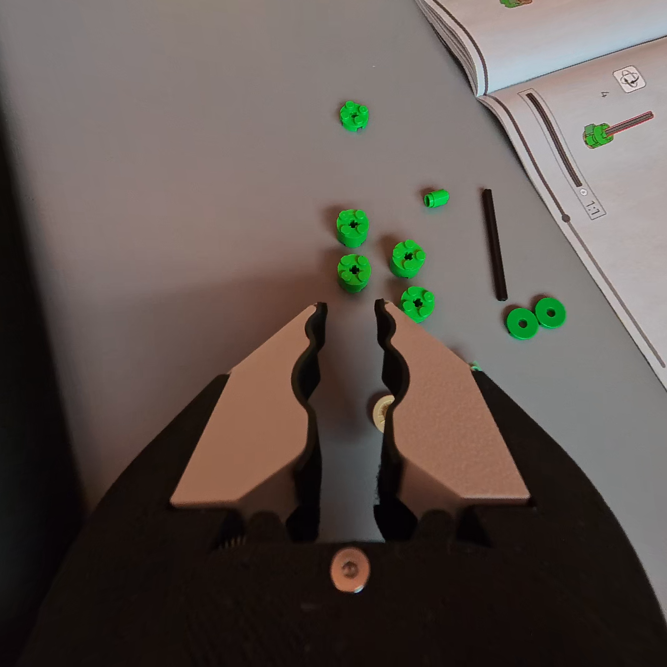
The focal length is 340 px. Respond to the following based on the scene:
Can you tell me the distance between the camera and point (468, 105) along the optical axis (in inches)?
7.67

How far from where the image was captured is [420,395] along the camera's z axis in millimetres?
86

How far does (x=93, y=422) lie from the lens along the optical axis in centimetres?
15.1

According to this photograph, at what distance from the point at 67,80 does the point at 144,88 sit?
4.0cm

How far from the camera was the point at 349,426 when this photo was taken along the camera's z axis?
0.15 meters

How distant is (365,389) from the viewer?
15.4 centimetres

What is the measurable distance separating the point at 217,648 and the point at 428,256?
164 mm

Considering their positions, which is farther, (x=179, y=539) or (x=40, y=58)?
(x=40, y=58)

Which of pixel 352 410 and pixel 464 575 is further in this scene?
pixel 352 410

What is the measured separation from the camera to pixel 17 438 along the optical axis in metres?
0.14

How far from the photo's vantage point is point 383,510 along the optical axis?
0.463ft

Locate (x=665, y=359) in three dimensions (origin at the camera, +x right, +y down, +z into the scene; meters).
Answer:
(0.168, 0.014, 0.157)

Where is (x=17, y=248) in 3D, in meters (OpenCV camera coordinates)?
(-0.142, -0.038, 0.163)

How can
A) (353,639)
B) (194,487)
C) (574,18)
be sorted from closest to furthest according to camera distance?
(353,639), (194,487), (574,18)

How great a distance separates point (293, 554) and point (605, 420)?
168 mm

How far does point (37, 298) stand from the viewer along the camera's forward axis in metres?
0.17

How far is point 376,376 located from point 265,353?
2.65 inches
